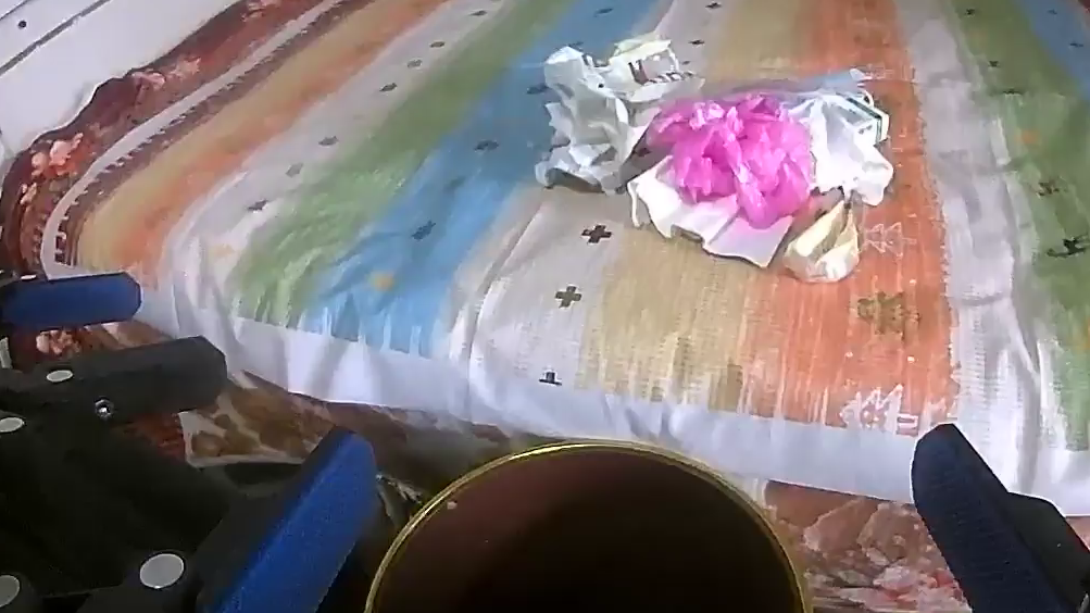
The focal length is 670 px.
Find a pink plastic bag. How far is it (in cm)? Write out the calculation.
Location: (742, 147)
Opposite edges: (671, 170), (810, 154)
Apparent size = sqrt((810 - 671)**2 + (170 - 154)**2) = 140 px
Real size ~ 9.7 cm
Depth = focal length * real size / apparent size = 670 * 9.7 / 140 = 46.4 cm
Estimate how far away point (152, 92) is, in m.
0.823
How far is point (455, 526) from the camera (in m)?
0.387
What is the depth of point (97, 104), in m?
0.799
